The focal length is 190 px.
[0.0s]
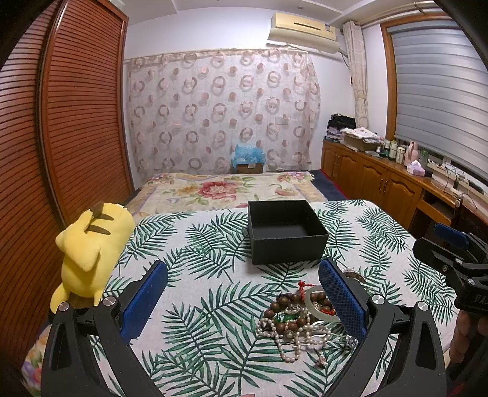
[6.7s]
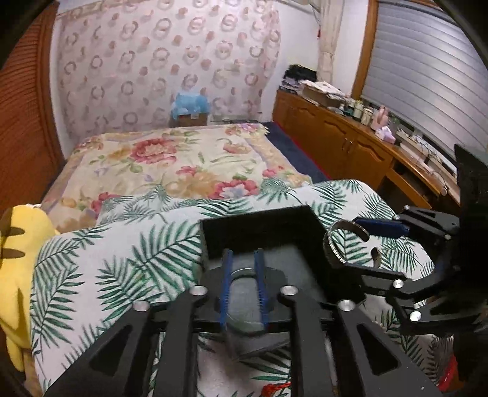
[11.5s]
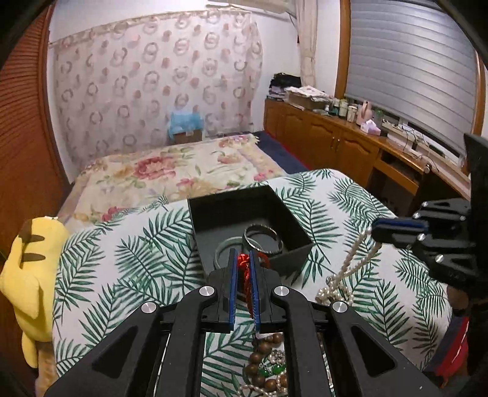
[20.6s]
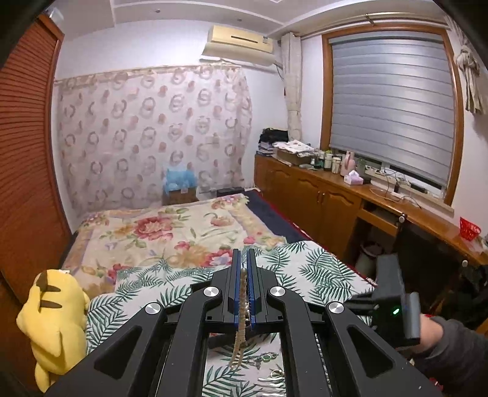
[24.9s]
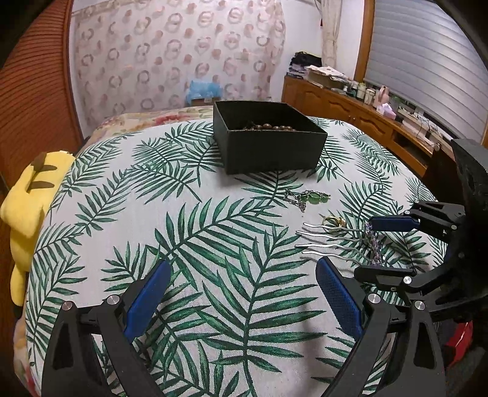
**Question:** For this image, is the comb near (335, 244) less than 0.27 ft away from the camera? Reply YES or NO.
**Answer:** NO

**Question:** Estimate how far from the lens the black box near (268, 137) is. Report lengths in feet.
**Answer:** 0.6

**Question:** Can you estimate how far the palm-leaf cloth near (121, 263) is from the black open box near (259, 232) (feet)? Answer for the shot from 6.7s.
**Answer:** 0.5

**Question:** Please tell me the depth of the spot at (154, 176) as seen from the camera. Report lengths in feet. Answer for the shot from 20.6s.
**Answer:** 6.3

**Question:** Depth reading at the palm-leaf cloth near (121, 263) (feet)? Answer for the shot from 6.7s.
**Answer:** 0.6

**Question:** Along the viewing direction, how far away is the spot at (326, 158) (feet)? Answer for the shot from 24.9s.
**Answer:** 0.9

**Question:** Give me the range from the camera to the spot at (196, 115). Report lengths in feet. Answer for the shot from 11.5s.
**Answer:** 5.9

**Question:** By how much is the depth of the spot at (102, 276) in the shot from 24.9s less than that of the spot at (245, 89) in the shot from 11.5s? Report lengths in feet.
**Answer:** 5.6

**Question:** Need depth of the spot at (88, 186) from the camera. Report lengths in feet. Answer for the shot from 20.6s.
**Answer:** 5.0

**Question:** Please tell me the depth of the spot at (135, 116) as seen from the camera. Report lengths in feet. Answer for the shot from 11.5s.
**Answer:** 5.0

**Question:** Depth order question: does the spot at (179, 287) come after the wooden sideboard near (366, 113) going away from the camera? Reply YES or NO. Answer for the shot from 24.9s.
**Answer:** NO

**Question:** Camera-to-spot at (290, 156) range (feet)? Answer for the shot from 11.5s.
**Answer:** 3.9

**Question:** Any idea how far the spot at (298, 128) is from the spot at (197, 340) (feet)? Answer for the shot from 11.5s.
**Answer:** 6.3

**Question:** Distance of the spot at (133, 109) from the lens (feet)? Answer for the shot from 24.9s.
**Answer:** 5.1

